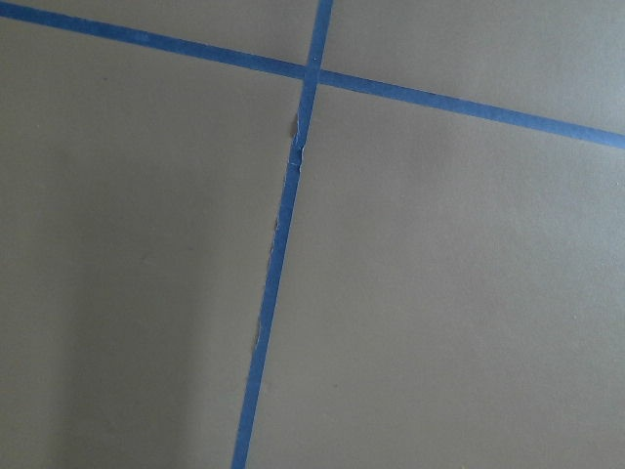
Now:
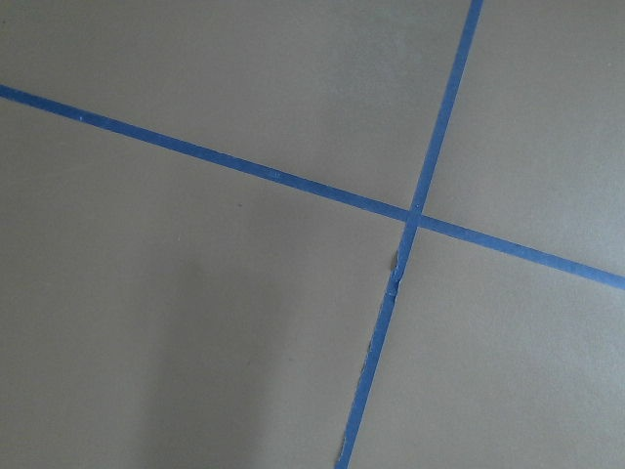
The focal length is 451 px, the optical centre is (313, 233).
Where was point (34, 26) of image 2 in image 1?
out of view
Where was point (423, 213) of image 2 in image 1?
[322, 67]
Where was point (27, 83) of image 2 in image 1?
out of view
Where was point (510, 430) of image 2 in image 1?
[435, 294]
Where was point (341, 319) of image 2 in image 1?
[241, 197]
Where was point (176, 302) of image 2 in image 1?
[48, 200]
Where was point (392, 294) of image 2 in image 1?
[295, 164]
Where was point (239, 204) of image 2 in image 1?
[104, 77]
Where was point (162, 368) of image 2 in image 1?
[45, 275]
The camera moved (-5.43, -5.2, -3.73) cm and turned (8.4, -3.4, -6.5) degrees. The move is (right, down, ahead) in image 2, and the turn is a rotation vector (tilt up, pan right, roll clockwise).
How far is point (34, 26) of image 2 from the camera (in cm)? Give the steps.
Same point in image 1: out of view, so can't triangulate
Estimated depth ~ 38.3 cm
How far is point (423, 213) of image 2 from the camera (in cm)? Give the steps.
Same point in image 1: (322, 67)
Lens distortion: small
Without the rotation = (322, 67) rotated by (-8.4, 3.4, 6.5) degrees = (362, 142)
Shift in y = 142 - 213 = -71 px
Pixels from centre = 142 - 233 = -91 px
Depth = (focal length * move down - pixels from centre * move ahead) / shift = (451 * (-5.2) - (-91) * (-3.73)) / (-71) = (-2345.2 - 339.43) / (-71) = -2684.63 / (-71) = 37.8 cm
